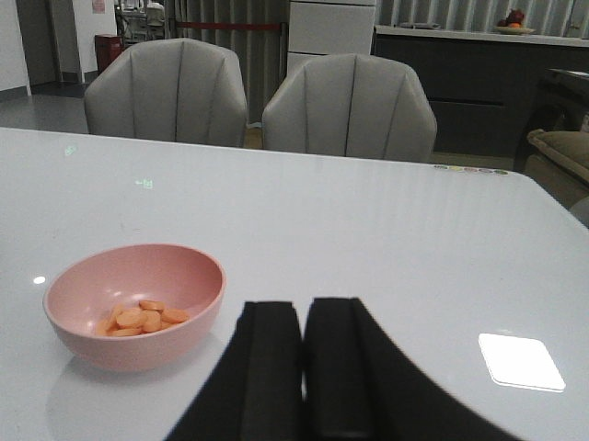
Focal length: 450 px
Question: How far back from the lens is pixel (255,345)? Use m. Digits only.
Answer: 0.10

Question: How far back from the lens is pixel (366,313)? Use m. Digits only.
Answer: 0.11

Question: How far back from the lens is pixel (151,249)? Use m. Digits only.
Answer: 0.42

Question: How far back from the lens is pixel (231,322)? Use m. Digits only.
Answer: 0.41

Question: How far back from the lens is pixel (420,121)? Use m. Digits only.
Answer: 1.20

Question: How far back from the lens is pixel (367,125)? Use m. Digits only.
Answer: 1.31

